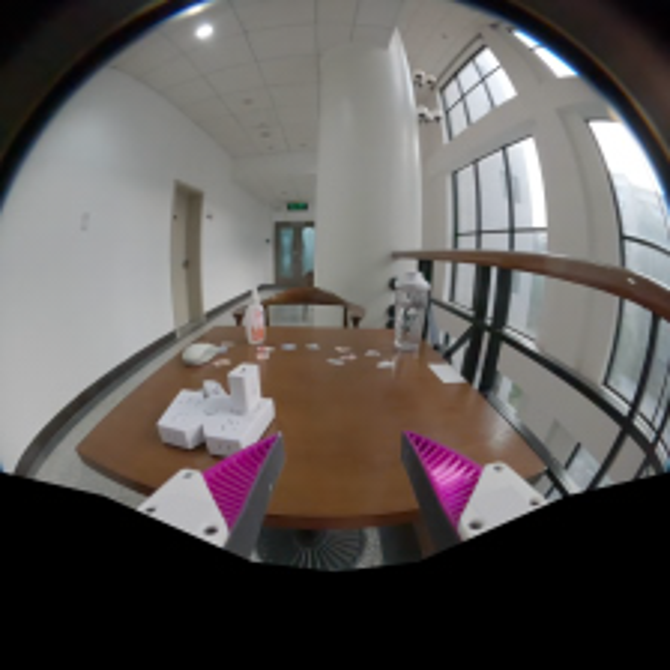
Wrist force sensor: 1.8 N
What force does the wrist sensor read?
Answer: 1.8 N
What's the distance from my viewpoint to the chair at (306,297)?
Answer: ~1.38 metres
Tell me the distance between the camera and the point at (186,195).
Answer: ~2.97 metres
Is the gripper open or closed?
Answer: The gripper is open.
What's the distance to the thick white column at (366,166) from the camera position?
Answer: ~1.49 metres
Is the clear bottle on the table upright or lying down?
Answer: Upright
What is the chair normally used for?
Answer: It is used for sitting on.
